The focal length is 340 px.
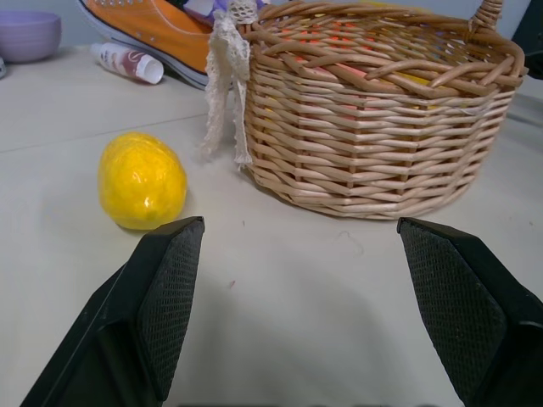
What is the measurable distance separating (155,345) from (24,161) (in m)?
0.26

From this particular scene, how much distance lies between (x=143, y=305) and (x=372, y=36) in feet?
1.12

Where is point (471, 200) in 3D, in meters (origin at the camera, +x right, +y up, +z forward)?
(0.144, 0.003, 0.240)

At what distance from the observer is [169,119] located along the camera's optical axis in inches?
13.56

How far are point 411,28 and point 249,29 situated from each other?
17.7 cm

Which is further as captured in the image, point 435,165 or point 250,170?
point 250,170

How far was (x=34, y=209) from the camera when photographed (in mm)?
206

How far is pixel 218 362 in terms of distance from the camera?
134 millimetres

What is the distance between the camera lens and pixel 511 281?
0.212 ft

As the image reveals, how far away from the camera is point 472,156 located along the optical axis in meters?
0.22

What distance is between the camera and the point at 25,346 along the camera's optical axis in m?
0.13

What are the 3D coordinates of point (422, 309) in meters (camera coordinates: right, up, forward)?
(0.041, -0.028, 0.090)

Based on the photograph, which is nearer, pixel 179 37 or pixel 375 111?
pixel 375 111

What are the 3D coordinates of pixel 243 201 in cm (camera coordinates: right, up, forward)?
(-1.9, 0.2, 22.7)

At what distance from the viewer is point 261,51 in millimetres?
198

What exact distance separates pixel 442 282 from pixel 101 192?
0.602 ft

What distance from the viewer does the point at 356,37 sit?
0.33 metres

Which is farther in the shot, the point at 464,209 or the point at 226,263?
the point at 464,209

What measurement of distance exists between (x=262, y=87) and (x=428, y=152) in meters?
0.11

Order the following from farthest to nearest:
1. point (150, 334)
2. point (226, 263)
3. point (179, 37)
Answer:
point (179, 37) > point (226, 263) > point (150, 334)

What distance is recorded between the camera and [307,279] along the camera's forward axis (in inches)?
6.80

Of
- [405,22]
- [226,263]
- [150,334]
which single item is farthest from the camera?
[405,22]

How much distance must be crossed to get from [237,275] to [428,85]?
0.454ft
